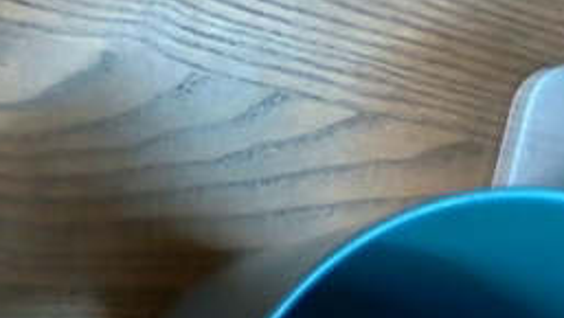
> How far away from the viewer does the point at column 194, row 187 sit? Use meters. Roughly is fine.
0.24 meters.
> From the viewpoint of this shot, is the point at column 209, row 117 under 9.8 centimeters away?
No.
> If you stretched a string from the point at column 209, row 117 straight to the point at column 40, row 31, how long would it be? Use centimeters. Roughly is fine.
6 centimeters.
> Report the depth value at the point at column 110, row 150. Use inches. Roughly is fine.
9 inches.
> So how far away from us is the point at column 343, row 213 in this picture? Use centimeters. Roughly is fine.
27 centimeters.
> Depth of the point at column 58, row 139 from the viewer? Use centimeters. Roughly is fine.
23 centimeters.
